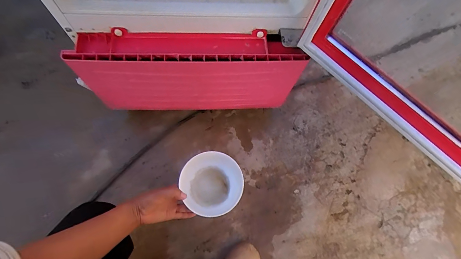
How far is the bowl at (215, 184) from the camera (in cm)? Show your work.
Edges: (210, 150), (210, 217)
Actual span ≈ 15.6 cm
Span in pixels = 217 - 150 = 67 px
Focal length ≈ 250 px
Depth = focal length * actual span / span in pixels = 250 * 15.6 / 67 = 58.2 cm
